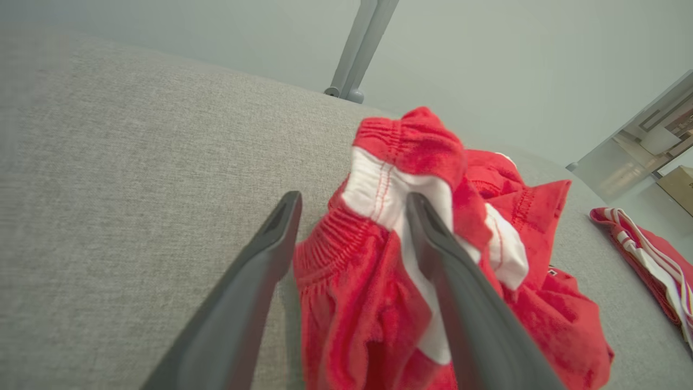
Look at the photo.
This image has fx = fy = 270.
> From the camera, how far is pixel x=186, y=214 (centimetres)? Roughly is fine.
13 cm
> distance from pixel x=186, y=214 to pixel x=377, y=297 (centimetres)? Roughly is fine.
11 cm
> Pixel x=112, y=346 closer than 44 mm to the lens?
no
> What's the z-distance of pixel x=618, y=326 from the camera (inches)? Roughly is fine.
8 in
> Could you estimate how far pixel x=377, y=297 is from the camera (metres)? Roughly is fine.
0.09 m
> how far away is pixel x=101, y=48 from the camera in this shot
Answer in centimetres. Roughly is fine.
21 cm
